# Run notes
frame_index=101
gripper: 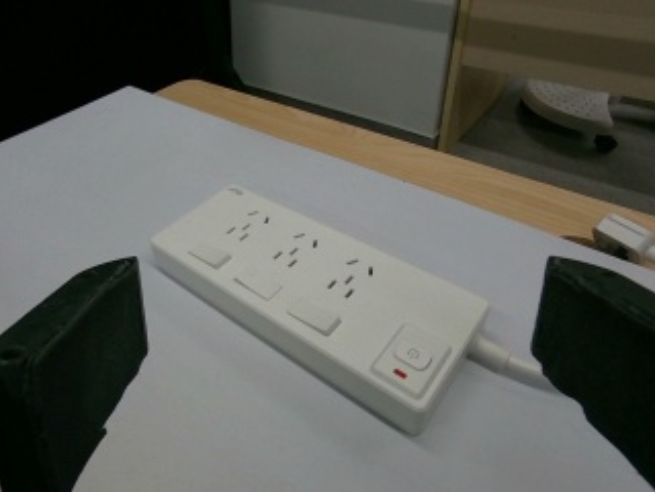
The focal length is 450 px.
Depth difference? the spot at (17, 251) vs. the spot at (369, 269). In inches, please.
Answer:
2
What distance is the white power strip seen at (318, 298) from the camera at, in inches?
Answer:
10
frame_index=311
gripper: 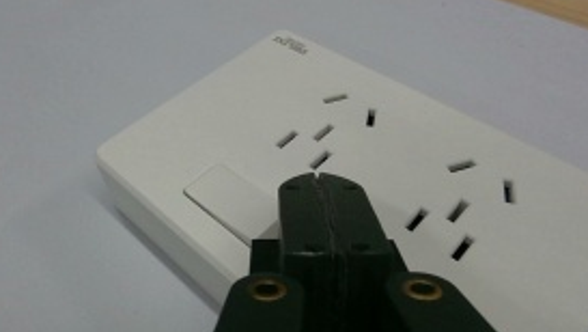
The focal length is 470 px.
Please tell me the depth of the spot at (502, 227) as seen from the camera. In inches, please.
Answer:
5
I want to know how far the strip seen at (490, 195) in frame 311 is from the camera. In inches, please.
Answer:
5
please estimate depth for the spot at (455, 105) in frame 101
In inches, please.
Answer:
58
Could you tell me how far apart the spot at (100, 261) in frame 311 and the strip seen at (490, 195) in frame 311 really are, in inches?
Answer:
4
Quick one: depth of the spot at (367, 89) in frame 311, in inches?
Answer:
6
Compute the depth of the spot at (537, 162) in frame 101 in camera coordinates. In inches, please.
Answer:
61
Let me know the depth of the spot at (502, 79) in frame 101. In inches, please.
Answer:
72
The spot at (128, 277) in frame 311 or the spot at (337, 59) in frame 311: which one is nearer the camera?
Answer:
spot at (128, 277) in frame 311
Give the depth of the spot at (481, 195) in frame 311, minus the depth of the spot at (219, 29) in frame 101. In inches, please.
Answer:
-44
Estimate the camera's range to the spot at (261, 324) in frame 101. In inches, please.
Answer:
10
